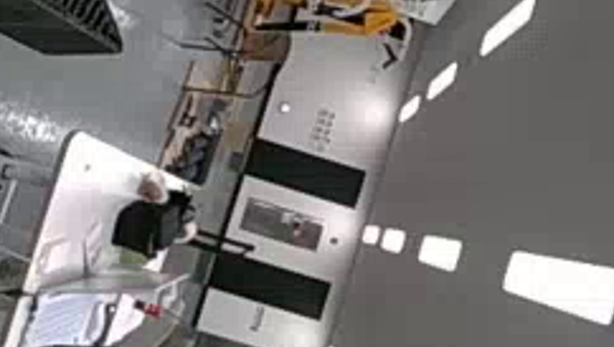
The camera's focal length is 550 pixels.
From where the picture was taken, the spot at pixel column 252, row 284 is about 369.7 inches away.
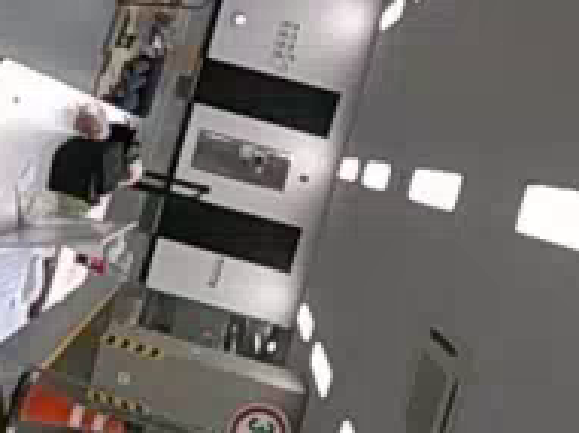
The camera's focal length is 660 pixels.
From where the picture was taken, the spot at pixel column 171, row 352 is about 298.3 inches away.
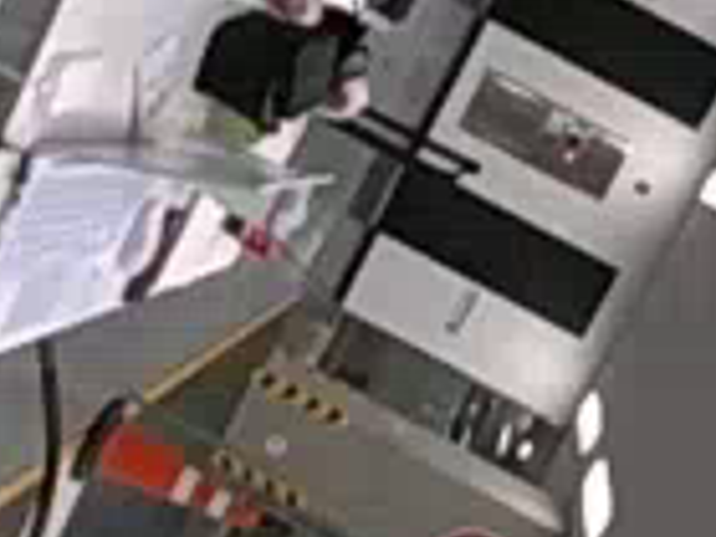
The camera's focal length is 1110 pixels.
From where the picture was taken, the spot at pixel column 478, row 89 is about 368.8 inches away.
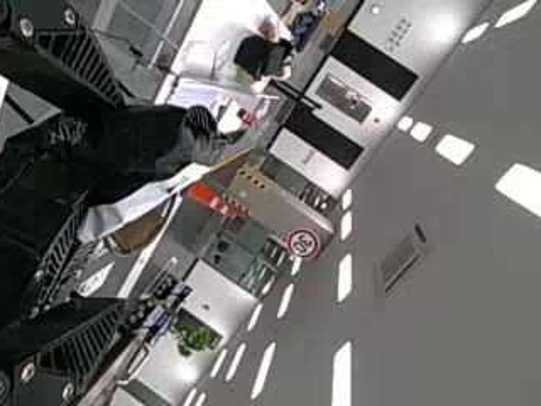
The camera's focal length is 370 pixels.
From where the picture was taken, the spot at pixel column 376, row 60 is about 341.2 inches away.
